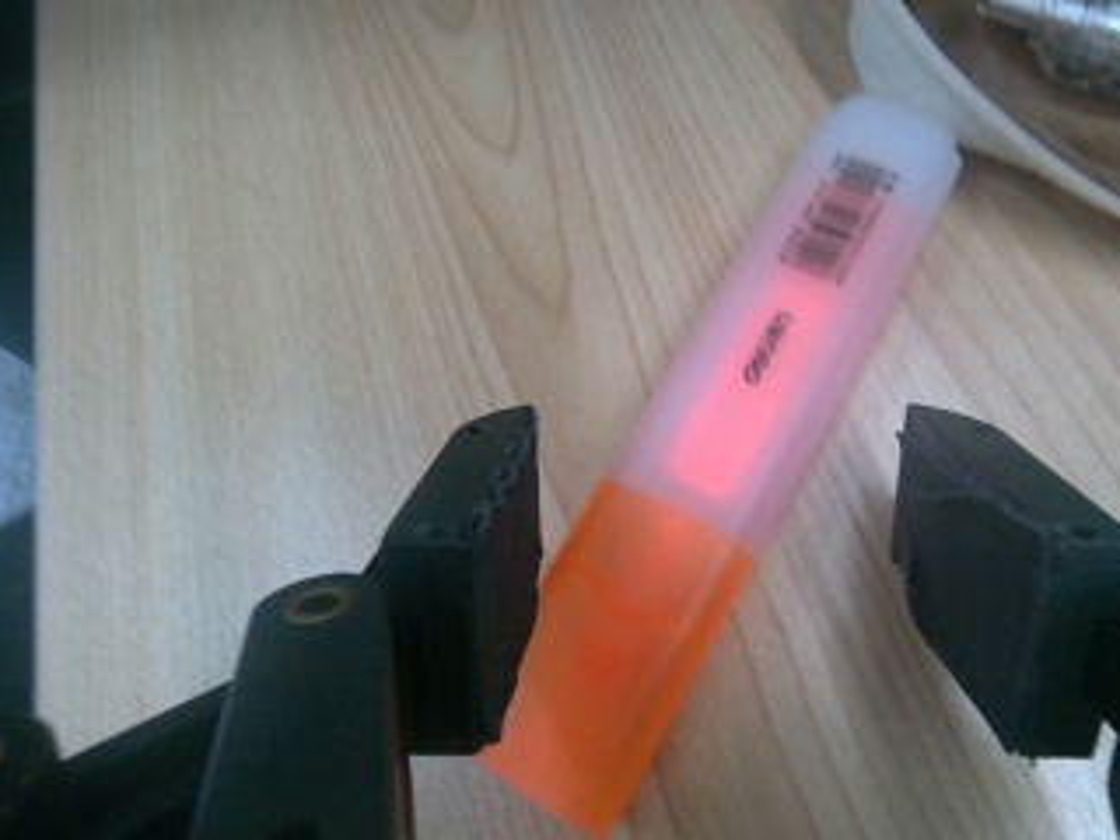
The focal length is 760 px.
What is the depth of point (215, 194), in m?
0.157
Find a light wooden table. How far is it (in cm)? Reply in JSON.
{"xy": [267, 229], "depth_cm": 15.1}
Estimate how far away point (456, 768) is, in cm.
10.7
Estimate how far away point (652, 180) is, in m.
0.144
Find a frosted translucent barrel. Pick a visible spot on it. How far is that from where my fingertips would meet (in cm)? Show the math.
Where the fingertips would meet: pixel (713, 463), depth: about 11.2 cm
Frosted translucent barrel: pixel (736, 460), depth: about 10.4 cm
Forward = object depth - fingertip depth = 10.4 - 11.2 = -0.8 cm
Right of the fingertips: about 0.3 cm
Down from the fingertips: about -0.1 cm
Distance = sqrt(forward^2 + right^2 + down^2) = sqrt((-0.8)^2 + 0.3^2 + (-0.1)^2) = 0.9 cm
